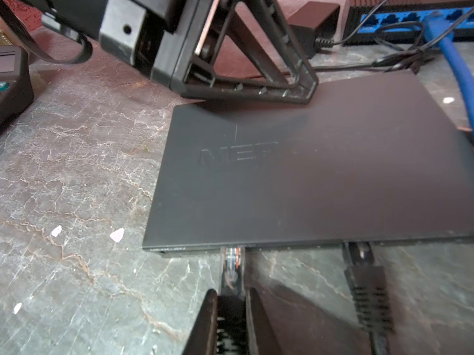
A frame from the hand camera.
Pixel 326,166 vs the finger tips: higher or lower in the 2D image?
higher
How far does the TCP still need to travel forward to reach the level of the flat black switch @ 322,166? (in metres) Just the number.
0.041
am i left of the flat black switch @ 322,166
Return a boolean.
true
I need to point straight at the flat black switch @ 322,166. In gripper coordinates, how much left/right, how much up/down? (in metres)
right 0.051 / up 0.042
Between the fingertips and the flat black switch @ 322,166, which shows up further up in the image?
the flat black switch @ 322,166
